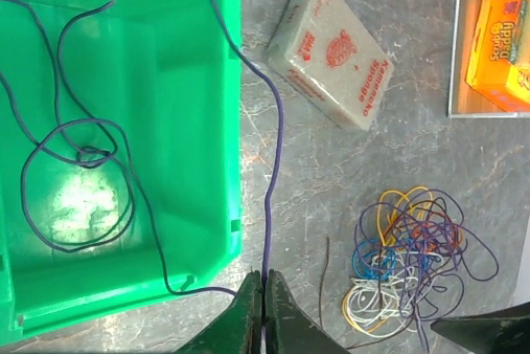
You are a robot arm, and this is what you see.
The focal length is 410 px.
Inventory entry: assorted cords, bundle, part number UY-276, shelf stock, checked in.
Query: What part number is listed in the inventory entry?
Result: The part number listed is UY-276.
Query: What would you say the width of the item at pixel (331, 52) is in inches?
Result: 2.9 in
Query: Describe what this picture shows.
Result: A gripper holds a dark cord that trails into a green bin, with a tangle of colorful cords and some packaged items on the gray surface beside it.
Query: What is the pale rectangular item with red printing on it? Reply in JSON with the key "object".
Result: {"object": "packaged sponge"}
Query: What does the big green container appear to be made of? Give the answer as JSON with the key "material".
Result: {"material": "plastic"}
